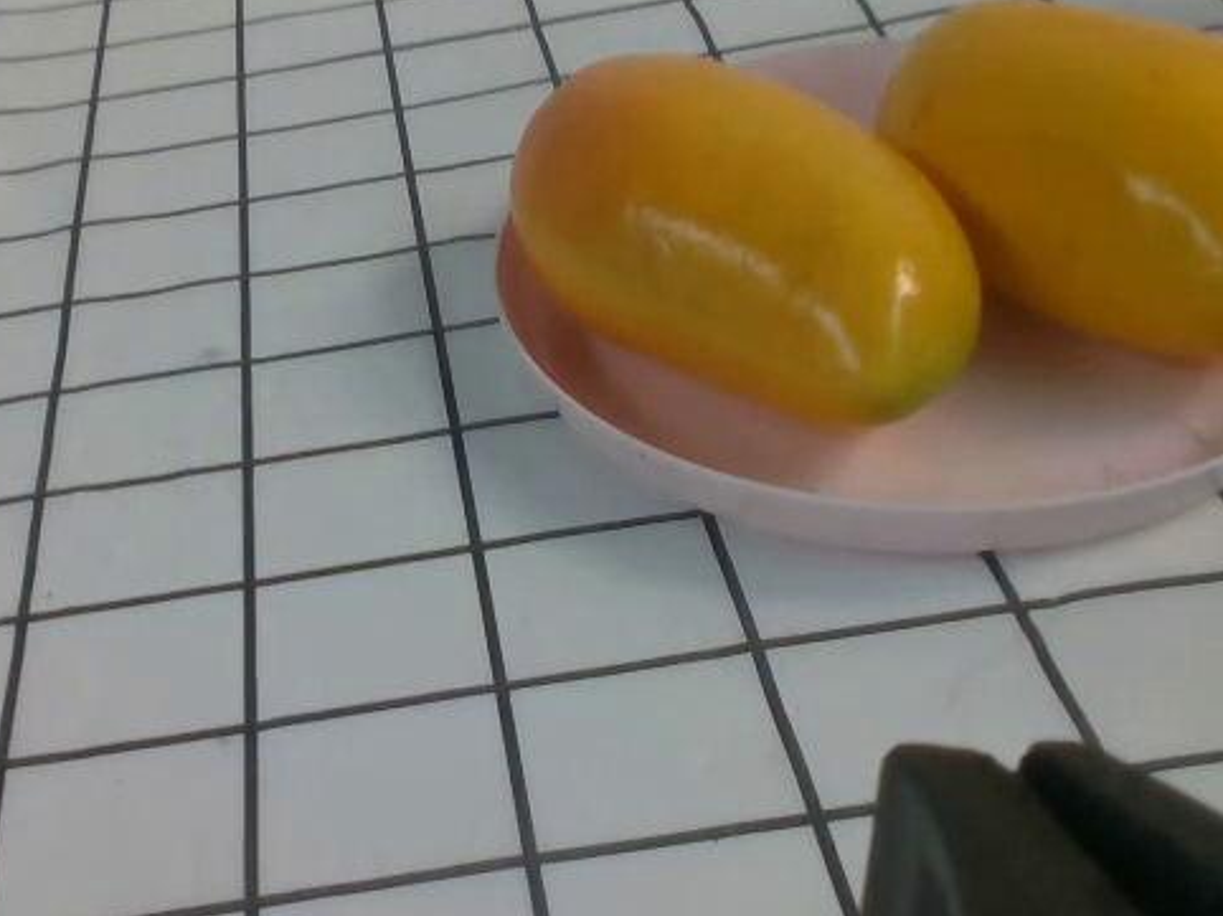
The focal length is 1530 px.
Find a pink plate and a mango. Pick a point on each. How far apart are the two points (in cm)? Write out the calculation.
Pink plate: at (1069, 437), depth ~ 30.7 cm
Mango: at (704, 211), depth ~ 29.8 cm
Difference in the image plane ~ 8.6 cm
Depth difference = 30.7 - 29.8 = 0.9 cm
Total distance = sqrt(difference in the image plane**2 + depth difference**2) = sqrt(8.6**2 + 0.9**2) = 8.6 cm
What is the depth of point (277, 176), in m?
0.442
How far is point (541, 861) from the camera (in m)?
0.254
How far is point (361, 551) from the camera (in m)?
0.318
